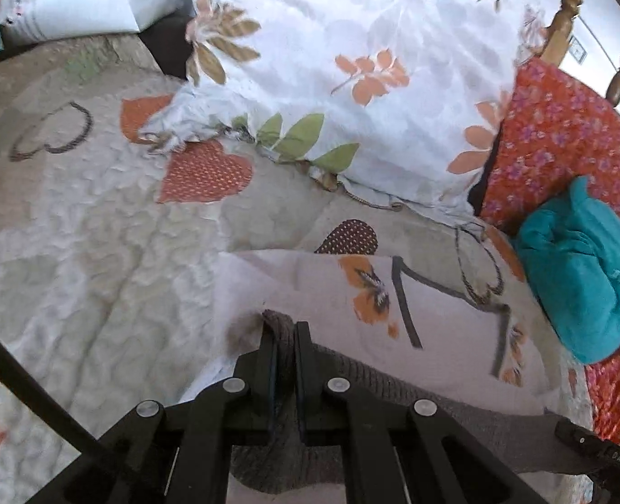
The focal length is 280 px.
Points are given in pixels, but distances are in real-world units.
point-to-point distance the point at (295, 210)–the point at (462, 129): 214 mm.
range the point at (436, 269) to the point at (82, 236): 334 mm.
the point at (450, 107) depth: 249 mm.
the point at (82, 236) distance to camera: 159 mm.
